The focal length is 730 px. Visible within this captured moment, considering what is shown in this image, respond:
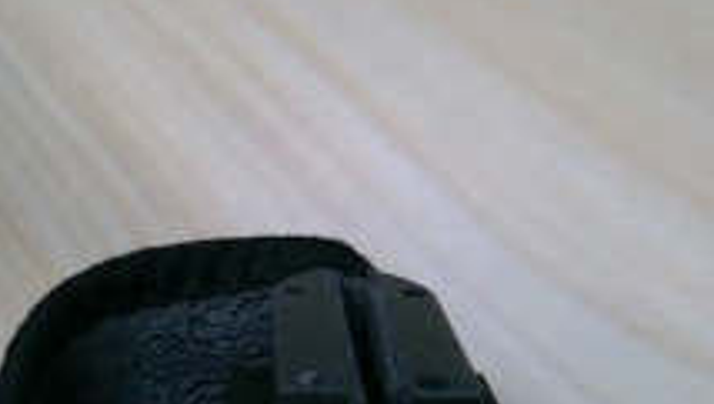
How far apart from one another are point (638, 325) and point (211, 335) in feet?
0.288

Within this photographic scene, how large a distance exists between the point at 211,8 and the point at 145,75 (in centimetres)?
2.8

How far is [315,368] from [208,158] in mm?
98

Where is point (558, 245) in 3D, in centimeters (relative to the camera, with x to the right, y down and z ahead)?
(4.0, 0.9, 15.3)

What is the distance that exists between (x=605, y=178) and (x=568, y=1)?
0.057 meters

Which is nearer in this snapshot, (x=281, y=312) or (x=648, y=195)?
(x=281, y=312)

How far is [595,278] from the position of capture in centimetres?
14.8

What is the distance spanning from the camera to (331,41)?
7.37 inches

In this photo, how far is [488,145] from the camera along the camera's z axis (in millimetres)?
168

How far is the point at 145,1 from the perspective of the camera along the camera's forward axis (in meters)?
0.195

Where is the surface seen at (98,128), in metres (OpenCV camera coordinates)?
(-0.061, -0.017, 0.169)

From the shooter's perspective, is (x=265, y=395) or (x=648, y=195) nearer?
(x=265, y=395)

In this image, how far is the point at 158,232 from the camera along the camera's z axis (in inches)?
5.98

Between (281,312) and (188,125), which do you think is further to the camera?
(188,125)

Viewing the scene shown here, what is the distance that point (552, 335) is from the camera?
0.461 feet

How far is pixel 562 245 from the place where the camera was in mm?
153

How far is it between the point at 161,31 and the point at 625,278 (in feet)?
0.412

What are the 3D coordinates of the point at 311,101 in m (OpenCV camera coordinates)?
(-0.011, -0.023, 0.175)

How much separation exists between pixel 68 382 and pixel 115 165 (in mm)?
83

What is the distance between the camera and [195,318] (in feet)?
0.308

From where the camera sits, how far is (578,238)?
0.154m

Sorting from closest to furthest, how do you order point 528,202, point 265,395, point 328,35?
point 265,395 < point 528,202 < point 328,35

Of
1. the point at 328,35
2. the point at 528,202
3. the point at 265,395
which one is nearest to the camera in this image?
the point at 265,395
